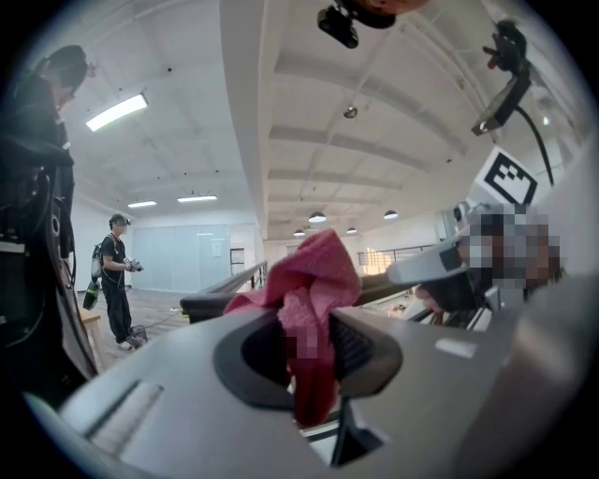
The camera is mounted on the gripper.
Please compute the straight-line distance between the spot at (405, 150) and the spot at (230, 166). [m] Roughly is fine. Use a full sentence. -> The spot at (405, 150) and the spot at (230, 166) sit about 4.67 m from each other.
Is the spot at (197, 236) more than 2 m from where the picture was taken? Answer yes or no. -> Yes.
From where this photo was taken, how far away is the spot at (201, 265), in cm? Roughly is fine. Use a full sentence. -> The spot at (201, 265) is at a depth of 379 cm.
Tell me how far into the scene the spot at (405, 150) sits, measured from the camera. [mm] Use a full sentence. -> The estimated depth of the spot at (405, 150) from the camera is 2883 mm.
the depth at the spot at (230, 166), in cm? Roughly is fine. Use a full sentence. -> The spot at (230, 166) sits 326 cm from the camera.
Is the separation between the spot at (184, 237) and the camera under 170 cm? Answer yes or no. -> No.
